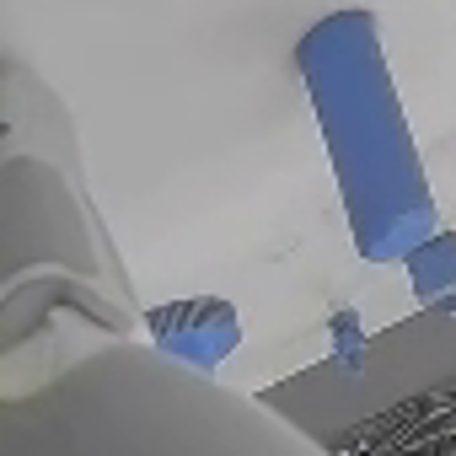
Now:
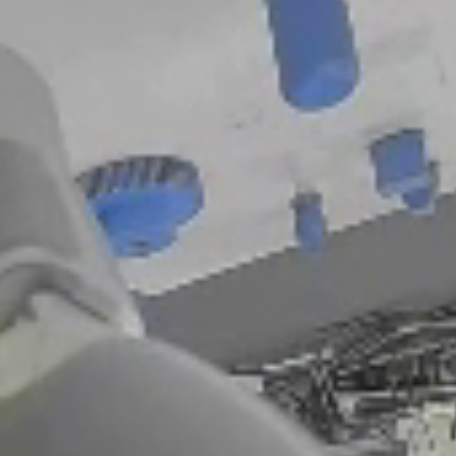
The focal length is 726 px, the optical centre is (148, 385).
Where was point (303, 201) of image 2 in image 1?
[341, 319]
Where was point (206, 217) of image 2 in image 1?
[245, 347]
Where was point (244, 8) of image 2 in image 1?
[286, 147]
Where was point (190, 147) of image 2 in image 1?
[230, 285]
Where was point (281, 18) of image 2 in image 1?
[349, 170]
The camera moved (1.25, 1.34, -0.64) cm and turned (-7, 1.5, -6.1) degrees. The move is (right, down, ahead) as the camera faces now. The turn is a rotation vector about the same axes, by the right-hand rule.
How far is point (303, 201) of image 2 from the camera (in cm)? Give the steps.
In image 1: (341, 319)
Lens distortion: too large to triangulate
Estimated depth: about 30.4 cm
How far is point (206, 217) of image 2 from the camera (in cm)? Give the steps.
In image 1: (245, 347)
Lens distortion: too large to triangulate
Estimated depth: about 34.8 cm
